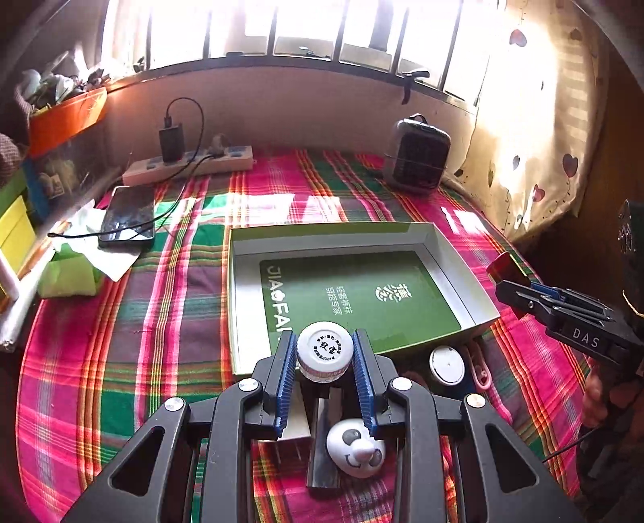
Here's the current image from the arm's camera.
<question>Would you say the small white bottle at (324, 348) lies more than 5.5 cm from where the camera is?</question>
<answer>yes</answer>
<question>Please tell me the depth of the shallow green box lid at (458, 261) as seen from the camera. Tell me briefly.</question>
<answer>25.4 cm from the camera.</answer>
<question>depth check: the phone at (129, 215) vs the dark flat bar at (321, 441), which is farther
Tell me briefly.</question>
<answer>The phone is further.</answer>
